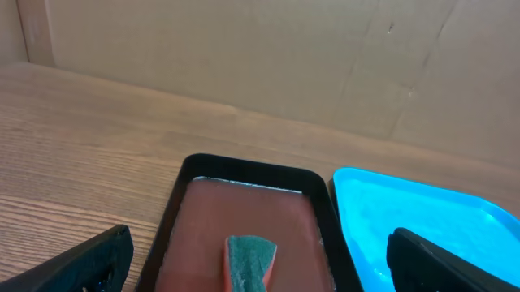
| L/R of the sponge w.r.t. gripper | left |
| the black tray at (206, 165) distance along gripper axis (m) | 0.240 |
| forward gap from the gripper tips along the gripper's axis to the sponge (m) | 0.115 |
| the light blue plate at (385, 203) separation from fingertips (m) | 0.374 |
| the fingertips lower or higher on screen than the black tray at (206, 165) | lower |
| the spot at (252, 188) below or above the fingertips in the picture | above |
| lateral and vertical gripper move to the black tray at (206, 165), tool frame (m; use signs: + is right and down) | -0.074, 0.109 |
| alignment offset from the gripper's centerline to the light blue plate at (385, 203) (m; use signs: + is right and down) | 0.193, 0.188 |
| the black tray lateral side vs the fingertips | left |
